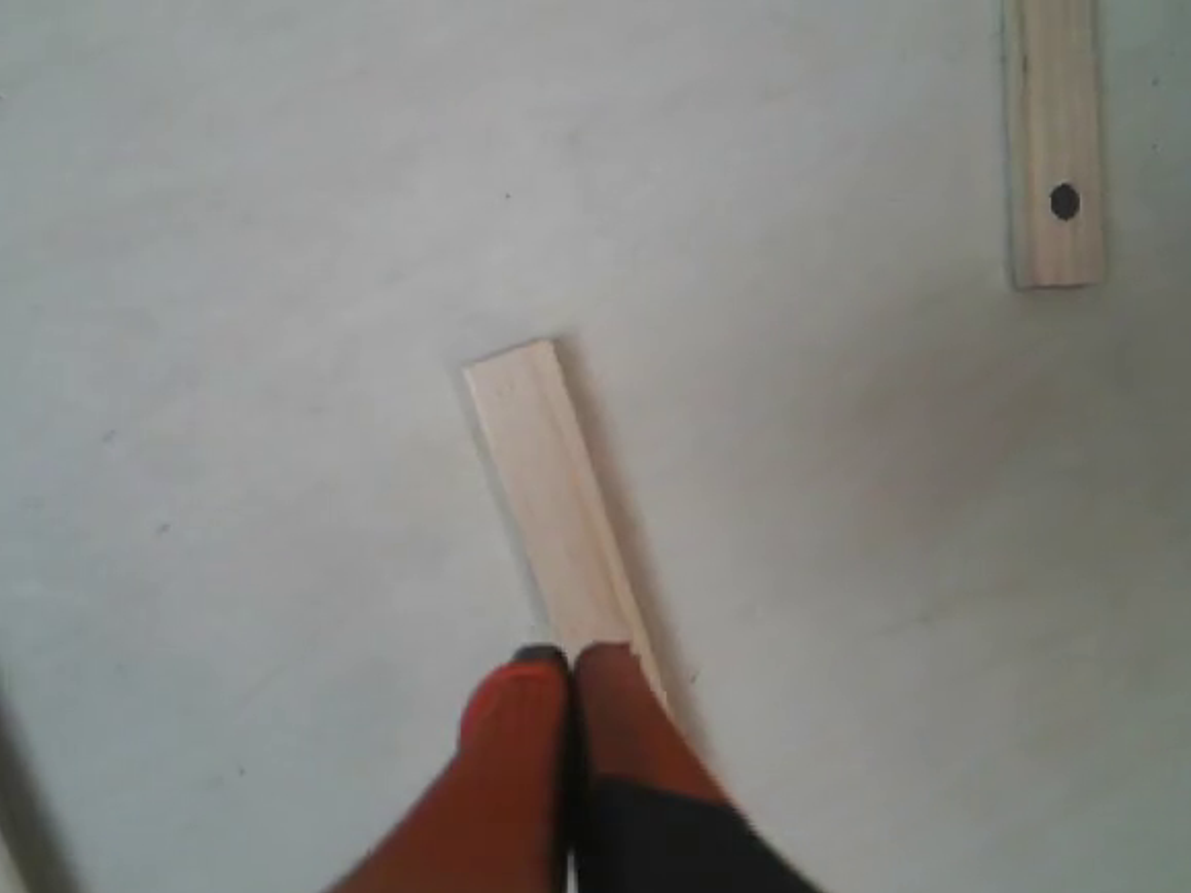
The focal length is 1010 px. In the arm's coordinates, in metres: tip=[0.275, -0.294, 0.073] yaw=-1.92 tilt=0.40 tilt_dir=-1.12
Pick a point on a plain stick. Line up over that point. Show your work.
Plain stick: pixel (552, 482)
Spot straight below the gripper: (460, 587)
Gap right in the picture ≈ 0.018 m
Gap up in the picture ≈ 0.019 m
Picture right, in the arm's axes = (cos(yaw), sin(yaw)) = (cos(-1.92), sin(-1.92)) = (-0.342, -0.940)
Picture up, in the arm's axes = (-sin(yaw), cos(yaw)) = (0.940, -0.342)
Move = gap right · picture right + gap up · picture up = 0.018 · (-0.342, -0.940) + 0.019 · (0.940, -0.342) = (0.012, -0.023) m
New position = tip + move = (0.275, -0.294) + (0.012, -0.023) = (0.287, -0.317) m
Length of the move = √(0.012² + (-0.023)²) = 0.026 m
Lined up before the move (within 0.02 m)? 0.026 ≥ 0.02, so no
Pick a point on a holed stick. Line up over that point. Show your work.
Holed stick: pixel (1054, 124)
Spot straight below the gripper: (460, 587)
Gap right in the picture ≈ 0.124 m
Gap up in the picture ≈ 0.092 m
Picture right, in the arm's axes = (cos(yaw), sin(yaw)) = (cos(-1.92), sin(-1.92)) = (-0.342, -0.940)
Picture up, in the arm's axes = (-sin(yaw), cos(yaw)) = (0.940, -0.342)
Move = gap right · picture right + gap up · picture up = 0.124 · (-0.342, -0.940) + 0.092 · (0.940, -0.342) = (0.044, -0.148) m
New position = tip + move = (0.275, -0.294) + (0.044, -0.148) = (0.319, -0.442) m
Length of the move = √(0.044² + (-0.148)²) = 0.154 m
Lined up before the move (within 0.02 m)? 0.154 ≥ 0.02, so no
